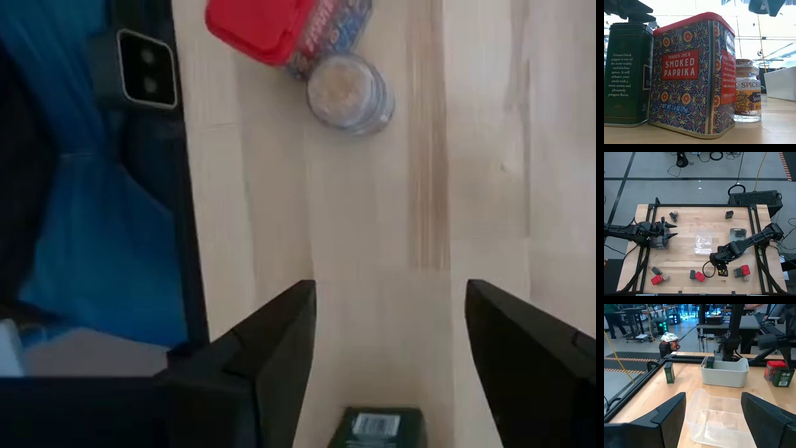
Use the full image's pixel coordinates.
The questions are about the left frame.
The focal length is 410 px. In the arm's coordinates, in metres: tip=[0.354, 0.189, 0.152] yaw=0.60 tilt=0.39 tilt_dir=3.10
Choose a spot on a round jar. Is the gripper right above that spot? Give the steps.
Round jar: pixel (348, 92)
Spot straight below the gripper: (446, 222)
Offset right in the image ≈ -0.043 m
Offset up in the image ≈ 0.070 m
Image right, in the arm's axes = (cos(yaw), sin(yaw)) = (cos(0.60), sin(0.60)) = (0.825, 0.565)
Image up, in the arm's axes = (-sin(yaw), cos(yaw)) = (-0.565, 0.825)
Move = offset right × image right + offset up × image up = -0.043 × (0.825, 0.565) + 0.070 × (-0.565, 0.825) = (-0.075, 0.033) m
Goal = tip + move = (0.354, 0.189) + (-0.075, 0.033) = (0.279, 0.222) m
Length of the move = √((-0.075)² + 0.033²) = 0.082 m
Lined up (within 0.02 m)? 0.082 ≥ 0.02, so no
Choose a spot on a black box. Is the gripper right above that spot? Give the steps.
Black box: pixel (376, 427)
Spot straight below the gripper: (446, 222)
Offset right in the image ≈ -0.037 m
Offset up in the image ≈ -0.134 m
Image right, in the arm's axes = (cos(yaw), sin(yaw)) = (cos(0.60), sin(0.60)) = (0.825, 0.565)
Image up, in the arm's axes = (-sin(yaw), cos(yaw)) = (-0.565, 0.825)
Move = offset right × image right + offset up × image up = -0.037 × (0.825, 0.565) + (-0.134) × (-0.565, 0.825) = (0.045, -0.131) m
Goal = tip + move = (0.354, 0.189) + (0.045, -0.131) = (0.399, 0.058) m
Length of the move = √(0.045² + (-0.131)²) = 0.139 m
Lined up (within 0.02 m)? 0.139 ≥ 0.02, so no
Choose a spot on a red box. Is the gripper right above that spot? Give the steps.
Red box: pixel (285, 25)
Spot straight below the gripper: (446, 222)
Offset right in the image ≈ -0.066 m
Offset up in the image ≈ 0.096 m
Image right, in the arm's axes = (cos(yaw), sin(yaw)) = (cos(0.60), sin(0.60)) = (0.825, 0.565)
Image up, in the arm's axes = (-sin(yaw), cos(yaw)) = (-0.565, 0.825)
Move = offset right × image right + offset up × image up = -0.066 × (0.825, 0.565) + 0.096 × (-0.565, 0.825) = (-0.109, 0.042) m
Goal = tip + move = (0.354, 0.189) + (-0.109, 0.042) = (0.245, 0.231) m
Length of the move = √((-0.109)² + 0.042²) = 0.117 m
Lined up (within 0.02 m)? 0.117 ≥ 0.02, so no
